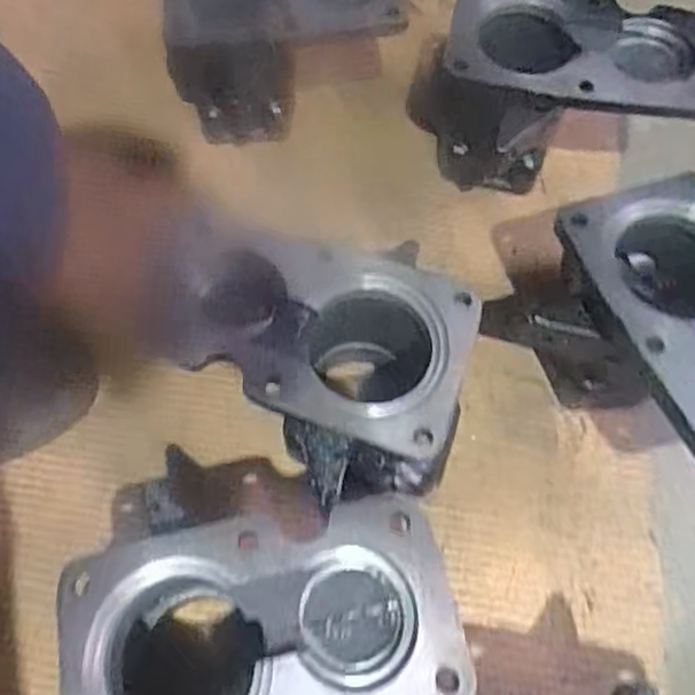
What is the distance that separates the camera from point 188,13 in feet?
1.980

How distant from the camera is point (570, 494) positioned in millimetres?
526

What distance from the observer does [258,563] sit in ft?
1.238

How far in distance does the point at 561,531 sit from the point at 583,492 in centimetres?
3.1

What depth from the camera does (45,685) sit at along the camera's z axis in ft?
1.543

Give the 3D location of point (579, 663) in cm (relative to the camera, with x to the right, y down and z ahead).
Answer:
(13.5, 18.5, 49.0)

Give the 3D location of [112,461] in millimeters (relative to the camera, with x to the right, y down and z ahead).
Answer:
(-169, 80, 523)

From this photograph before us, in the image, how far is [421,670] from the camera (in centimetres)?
37.0

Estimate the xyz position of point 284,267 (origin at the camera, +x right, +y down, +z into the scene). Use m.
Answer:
(-0.039, -0.050, 0.447)

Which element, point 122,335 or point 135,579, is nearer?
point 135,579

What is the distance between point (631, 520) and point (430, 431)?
0.190m

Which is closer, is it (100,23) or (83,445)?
(83,445)

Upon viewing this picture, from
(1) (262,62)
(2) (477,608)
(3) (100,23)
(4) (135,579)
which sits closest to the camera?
(4) (135,579)

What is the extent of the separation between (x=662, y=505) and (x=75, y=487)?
0.397 m

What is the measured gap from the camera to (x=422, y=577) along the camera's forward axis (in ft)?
1.267

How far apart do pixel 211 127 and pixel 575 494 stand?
0.405 m

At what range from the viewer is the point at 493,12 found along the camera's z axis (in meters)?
0.533

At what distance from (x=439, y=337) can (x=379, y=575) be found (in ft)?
0.430

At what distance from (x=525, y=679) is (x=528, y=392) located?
180 mm

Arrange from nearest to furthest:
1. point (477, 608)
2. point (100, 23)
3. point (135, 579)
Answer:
point (135, 579) → point (477, 608) → point (100, 23)

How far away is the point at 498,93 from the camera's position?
1.698 ft

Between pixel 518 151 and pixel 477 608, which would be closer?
pixel 477 608

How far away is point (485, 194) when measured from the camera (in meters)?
0.611
